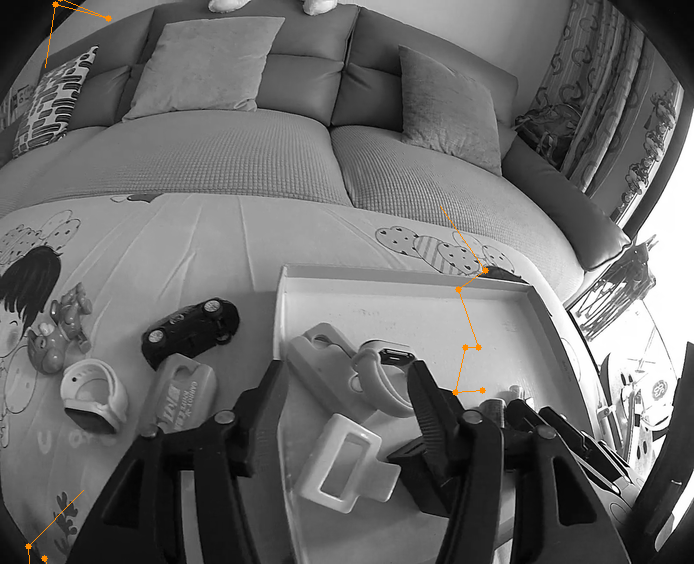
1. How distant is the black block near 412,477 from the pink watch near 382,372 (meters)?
0.067
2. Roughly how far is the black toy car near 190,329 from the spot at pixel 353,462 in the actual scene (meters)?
0.133
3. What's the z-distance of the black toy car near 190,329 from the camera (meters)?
0.150
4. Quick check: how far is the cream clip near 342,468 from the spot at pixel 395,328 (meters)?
0.119
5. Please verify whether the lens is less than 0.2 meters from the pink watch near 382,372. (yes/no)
yes
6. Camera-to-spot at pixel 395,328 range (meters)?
0.218
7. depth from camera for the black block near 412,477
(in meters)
0.125
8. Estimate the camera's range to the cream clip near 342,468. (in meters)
0.140
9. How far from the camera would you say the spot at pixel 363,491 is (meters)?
0.117
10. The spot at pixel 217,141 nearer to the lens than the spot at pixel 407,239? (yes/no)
no
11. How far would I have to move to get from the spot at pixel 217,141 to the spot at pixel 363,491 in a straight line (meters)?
0.534
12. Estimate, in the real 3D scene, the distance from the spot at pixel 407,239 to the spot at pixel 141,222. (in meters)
0.311
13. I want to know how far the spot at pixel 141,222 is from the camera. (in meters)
0.218
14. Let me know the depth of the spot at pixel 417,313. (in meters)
0.233
